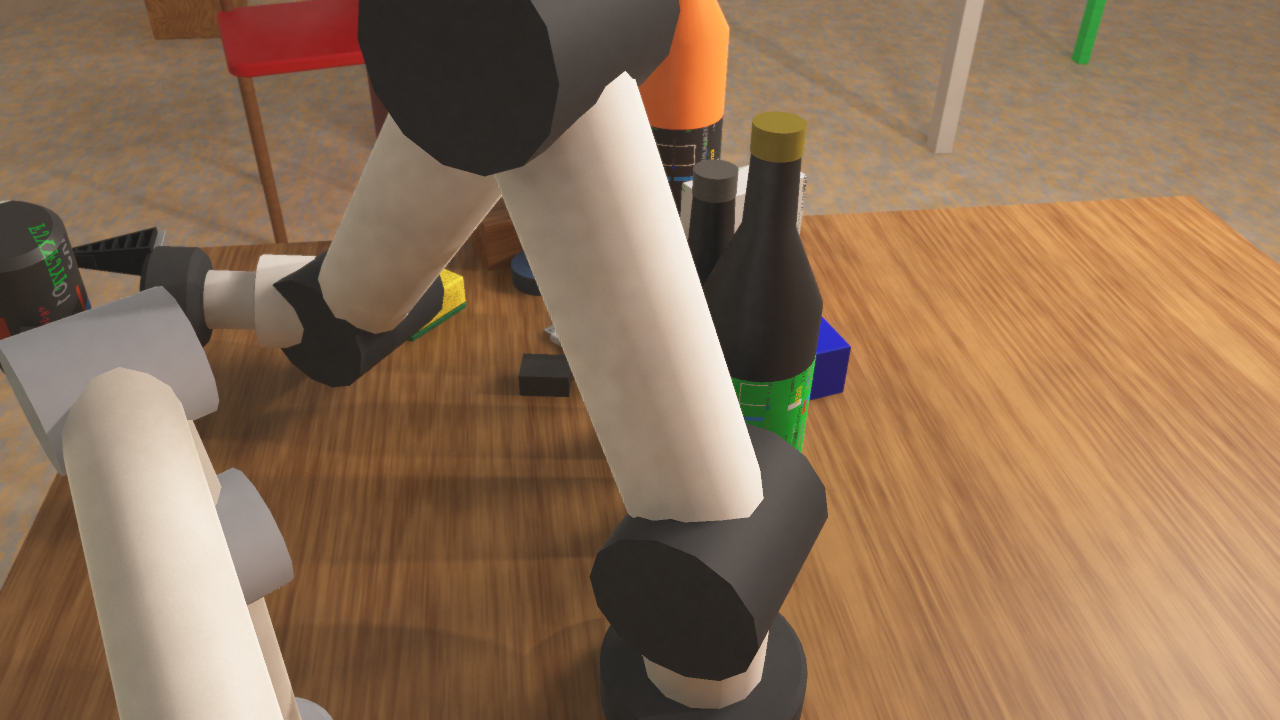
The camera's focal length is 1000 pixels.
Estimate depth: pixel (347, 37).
about 2.269 m
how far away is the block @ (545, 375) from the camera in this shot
about 0.823 m
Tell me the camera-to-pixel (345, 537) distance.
about 0.702 m
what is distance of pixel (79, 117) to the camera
about 3.017 m
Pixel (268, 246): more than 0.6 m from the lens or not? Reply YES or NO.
YES
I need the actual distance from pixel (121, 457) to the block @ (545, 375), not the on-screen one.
about 0.476 m
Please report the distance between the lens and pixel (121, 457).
about 0.361 m
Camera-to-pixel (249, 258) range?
about 1.006 m
